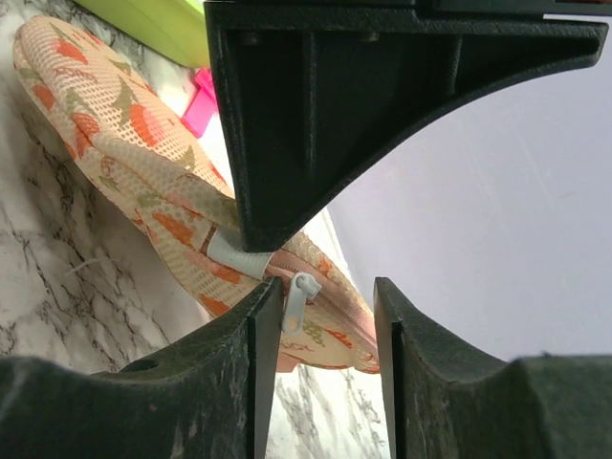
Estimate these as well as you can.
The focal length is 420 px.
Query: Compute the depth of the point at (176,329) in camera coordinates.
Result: 0.309 m.
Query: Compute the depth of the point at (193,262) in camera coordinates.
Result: 0.167 m.
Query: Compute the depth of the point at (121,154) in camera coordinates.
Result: 0.178 m.
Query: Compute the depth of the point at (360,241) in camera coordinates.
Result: 0.662 m.
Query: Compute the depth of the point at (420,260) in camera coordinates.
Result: 0.621 m.
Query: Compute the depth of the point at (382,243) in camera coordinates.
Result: 0.646 m.
